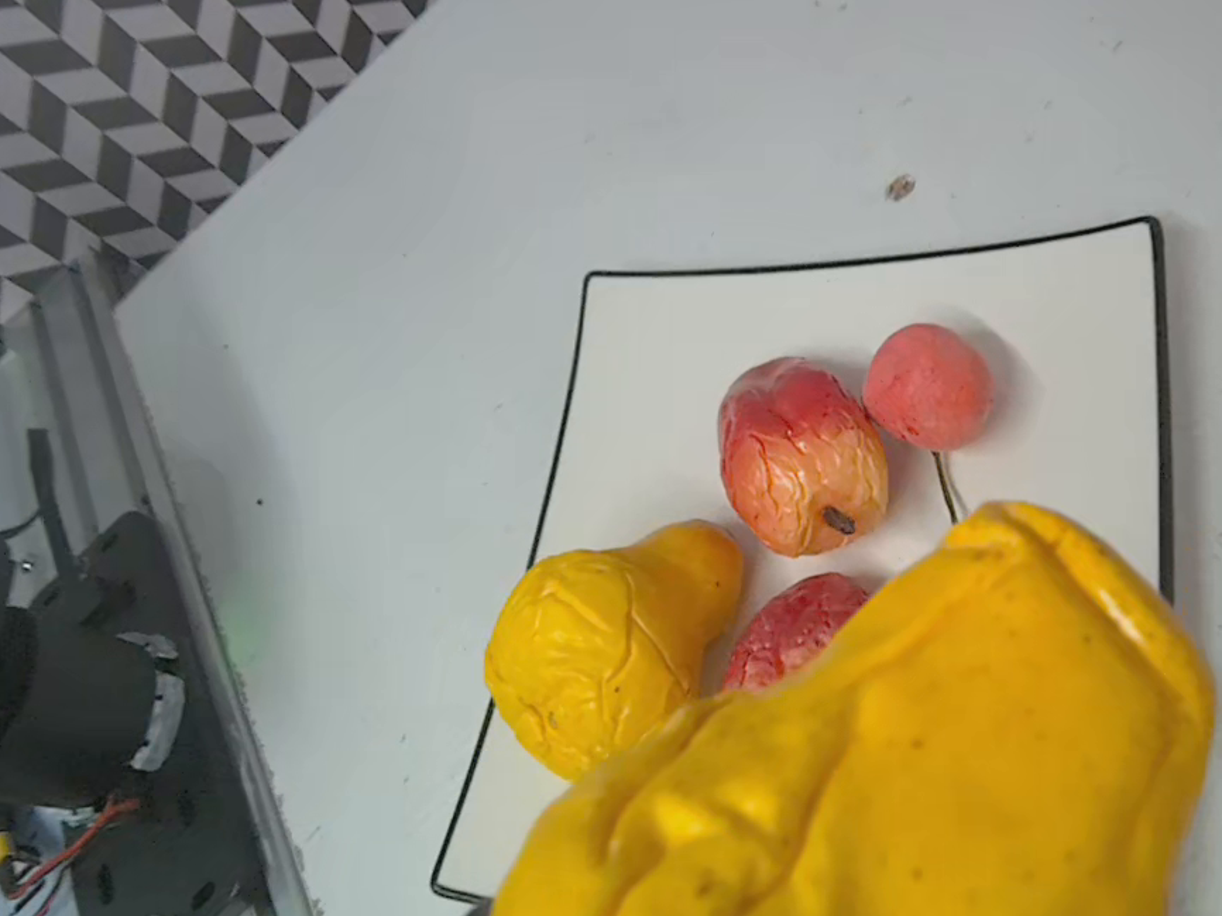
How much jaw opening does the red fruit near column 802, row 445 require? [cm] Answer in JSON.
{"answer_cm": 4.7}
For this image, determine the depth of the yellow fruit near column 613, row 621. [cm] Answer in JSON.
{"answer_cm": 25.9}
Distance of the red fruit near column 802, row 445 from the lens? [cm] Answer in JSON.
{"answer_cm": 28.1}
